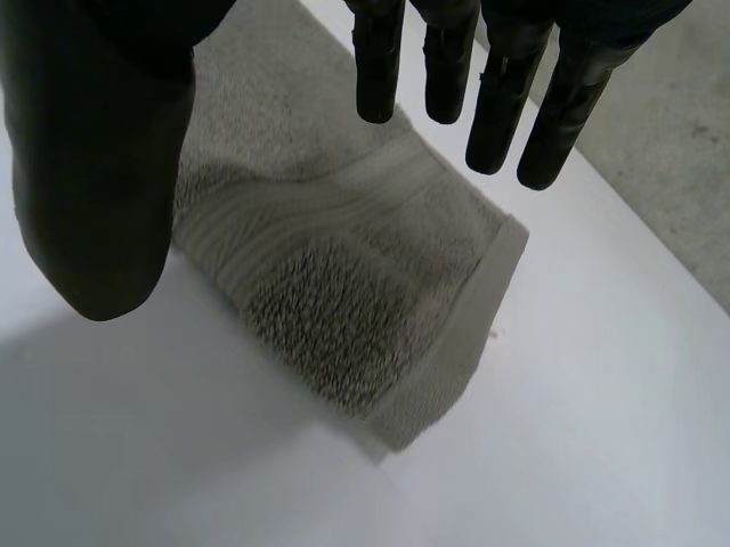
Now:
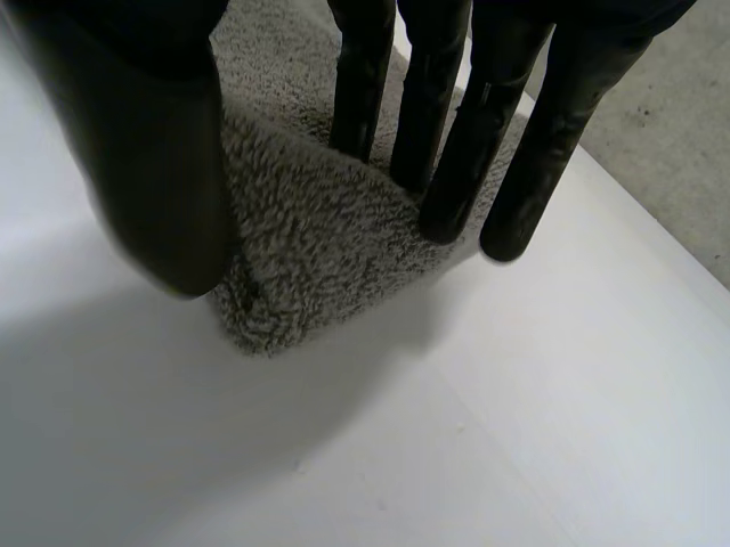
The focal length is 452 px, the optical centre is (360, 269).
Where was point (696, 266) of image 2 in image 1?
[598, 182]
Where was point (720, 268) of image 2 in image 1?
[622, 184]
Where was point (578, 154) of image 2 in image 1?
hidden
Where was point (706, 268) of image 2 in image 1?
[610, 184]
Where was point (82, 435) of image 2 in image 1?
out of view
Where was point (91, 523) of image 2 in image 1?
out of view
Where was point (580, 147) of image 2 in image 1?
hidden
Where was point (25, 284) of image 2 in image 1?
out of view
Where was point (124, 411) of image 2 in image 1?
out of view
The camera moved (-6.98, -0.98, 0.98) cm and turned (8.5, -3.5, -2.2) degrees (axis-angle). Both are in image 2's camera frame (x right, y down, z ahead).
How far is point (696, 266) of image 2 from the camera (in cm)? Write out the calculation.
In image 1: (598, 182)
Lens distortion: small
With the camera's turn undone = (598, 182) rotated by (-8.5, 3.5, 2.2) degrees = (632, 258)
Parallax in x = 632 − 696 = -64 px
Pixels from centre = 632 − 360 = 272 px
Depth = (focal length × move right − pixels from centre × move ahead) / parallax = (452 × (-6.98) − 272 × 0.98) / (-64) = (-3154.96 − 266.56) / (-64) = -3421.52 / (-64) = 53.5 cm
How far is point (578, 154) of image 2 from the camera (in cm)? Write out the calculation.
In image 1: hidden, so can't triangulate
Depth by eye ≈ 56.1 cm
